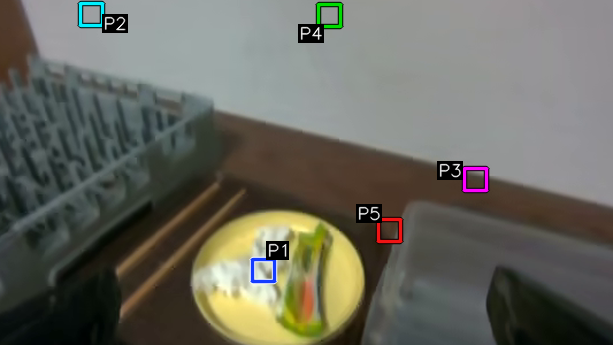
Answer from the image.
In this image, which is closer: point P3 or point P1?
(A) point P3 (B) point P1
B
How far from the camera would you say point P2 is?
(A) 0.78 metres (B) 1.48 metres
A
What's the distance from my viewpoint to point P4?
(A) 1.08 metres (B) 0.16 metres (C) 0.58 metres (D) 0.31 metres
C
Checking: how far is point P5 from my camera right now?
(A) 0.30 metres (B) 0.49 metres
B
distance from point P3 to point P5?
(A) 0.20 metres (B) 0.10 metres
A
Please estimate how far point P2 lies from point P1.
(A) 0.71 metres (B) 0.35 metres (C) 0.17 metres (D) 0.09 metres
A
